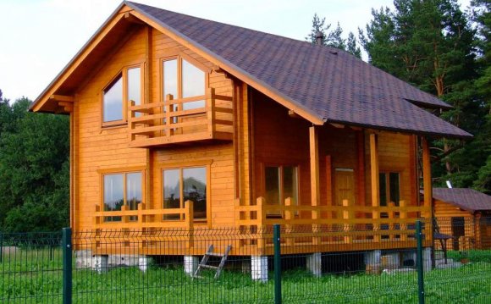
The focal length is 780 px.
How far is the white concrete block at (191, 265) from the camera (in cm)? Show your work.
Edges: (191, 255), (191, 275)
Actual size ≈ 32.1 cm
Size in the image = 275 - 255 = 20 px
Distance = focal length · actual size / size in the image = 780 · 32.1 / 20 = 1251.9 cm
